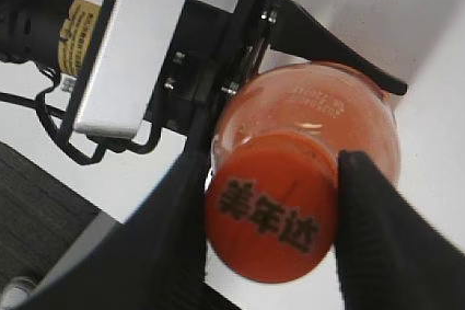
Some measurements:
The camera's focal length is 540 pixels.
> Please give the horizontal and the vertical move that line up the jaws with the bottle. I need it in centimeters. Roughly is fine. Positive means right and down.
[0, -1]
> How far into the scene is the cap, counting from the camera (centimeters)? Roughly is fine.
11
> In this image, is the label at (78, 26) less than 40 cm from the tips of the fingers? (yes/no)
Yes
